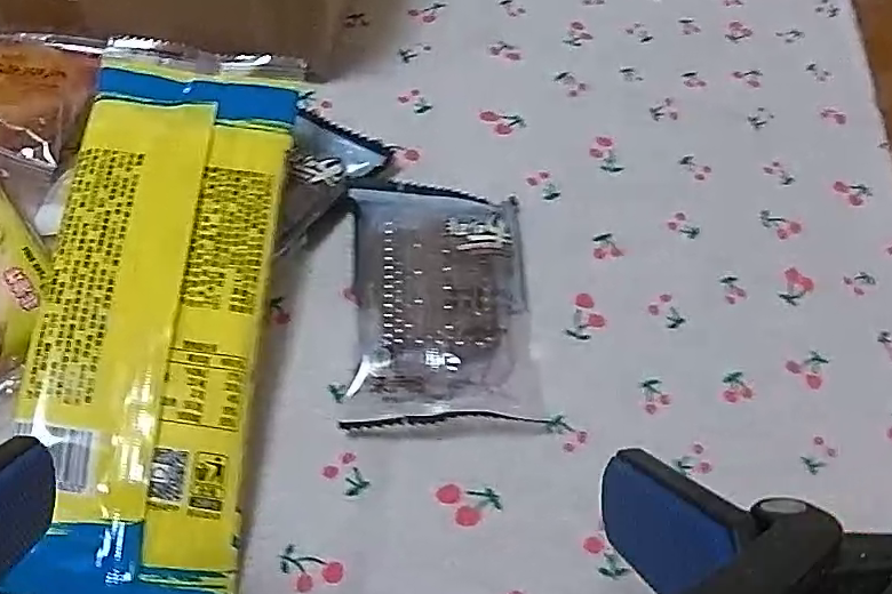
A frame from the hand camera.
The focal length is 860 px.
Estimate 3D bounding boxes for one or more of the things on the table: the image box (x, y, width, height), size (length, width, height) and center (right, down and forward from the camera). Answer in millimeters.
clear dark snack package: [340, 185, 204, 246]; [81, 57, 17]; [-2, 0, 266] mm

